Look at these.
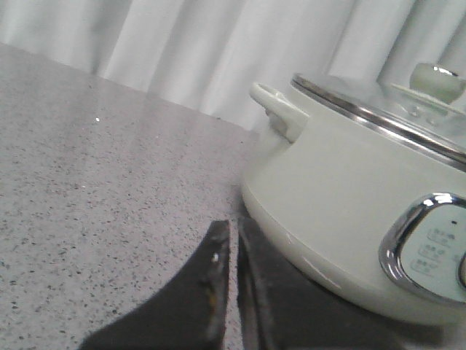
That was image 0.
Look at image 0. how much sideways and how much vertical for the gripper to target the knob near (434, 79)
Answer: right by 17.5cm, up by 2.8cm
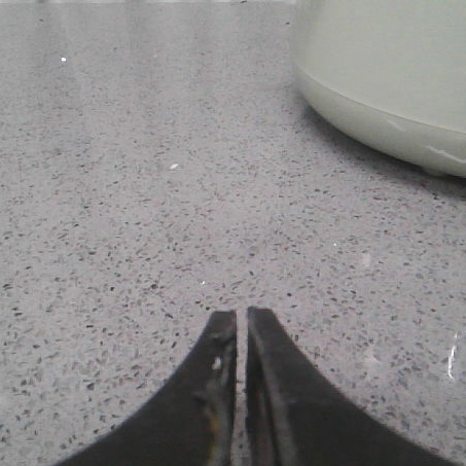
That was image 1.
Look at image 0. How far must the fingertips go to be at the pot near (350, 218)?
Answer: approximately 16.1cm
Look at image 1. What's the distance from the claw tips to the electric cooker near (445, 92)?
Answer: approximately 16.6cm
